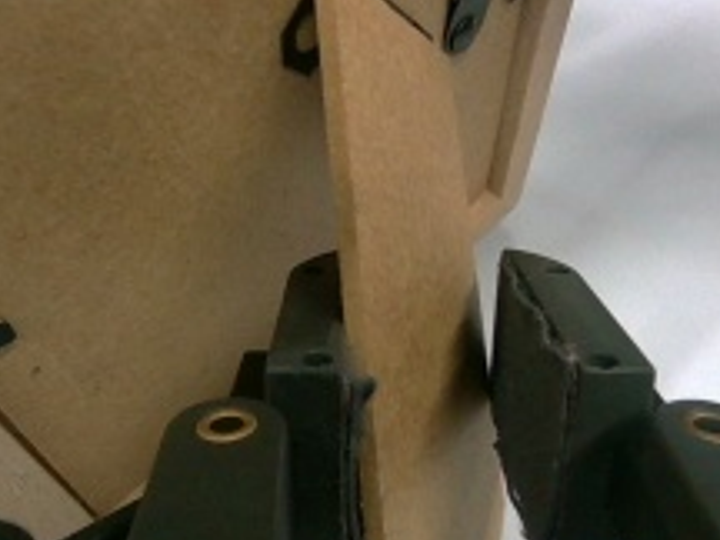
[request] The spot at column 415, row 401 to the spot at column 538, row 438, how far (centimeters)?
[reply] Approximately 1.4 cm.
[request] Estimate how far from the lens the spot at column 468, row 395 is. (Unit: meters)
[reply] 0.101 m, roughly.
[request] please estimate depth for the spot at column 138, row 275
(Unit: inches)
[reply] Its depth is about 3.9 in.
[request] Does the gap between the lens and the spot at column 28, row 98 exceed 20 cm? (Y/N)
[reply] N.
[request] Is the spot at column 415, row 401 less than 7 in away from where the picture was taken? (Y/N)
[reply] Y.
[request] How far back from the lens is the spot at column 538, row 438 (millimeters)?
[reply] It's 81 mm away.
